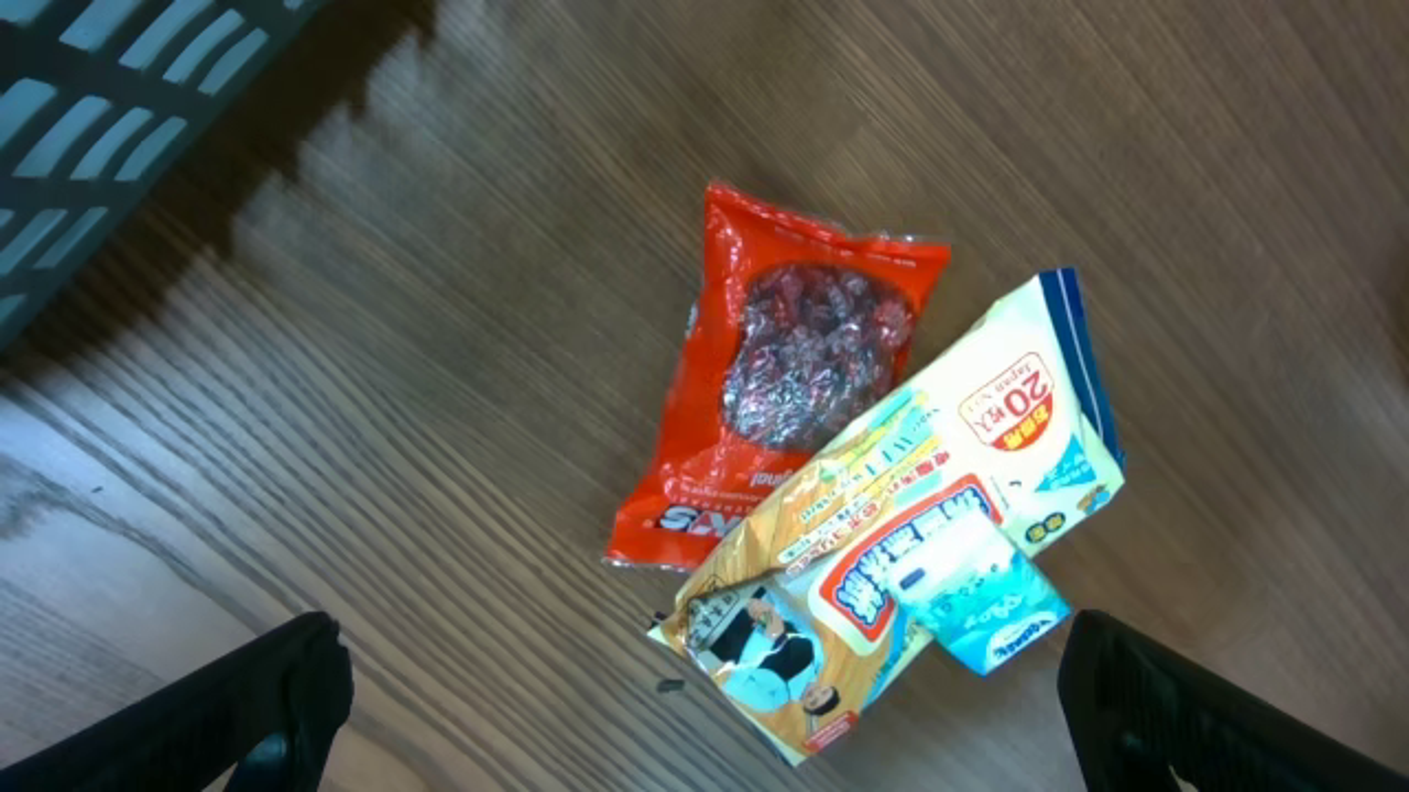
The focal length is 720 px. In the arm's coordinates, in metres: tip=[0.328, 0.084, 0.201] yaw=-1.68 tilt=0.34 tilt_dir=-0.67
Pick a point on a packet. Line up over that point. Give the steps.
Packet: at (985, 441)
Going straight down, the gripper lands at: (610, 394)
Gap right in the picture ≈ 0.145 m
Gap up in the picture ≈ -0.014 m
Picture right, in the arm's axes = (cos(yaw), sin(yaw)) = (cos(-1.68), sin(-1.68)) = (-0.109, -0.994)
Picture up, in the arm's axes = (-sin(yaw), cos(yaw)) = (0.994, -0.109)
Move = gap right × picture right + gap up × picture up = 0.145 × (-0.109, -0.994) + (-0.014) × (0.994, -0.109) = (-0.030, -0.143) m
New position = tip + move = (0.328, 0.084) + (-0.030, -0.143) = (0.298, -0.059) m
Length of the move = √((-0.030)² + (-0.143)²) = 0.146 m
Lined up before moving (within 0.02 m)? 0.146 ≥ 0.02, so no
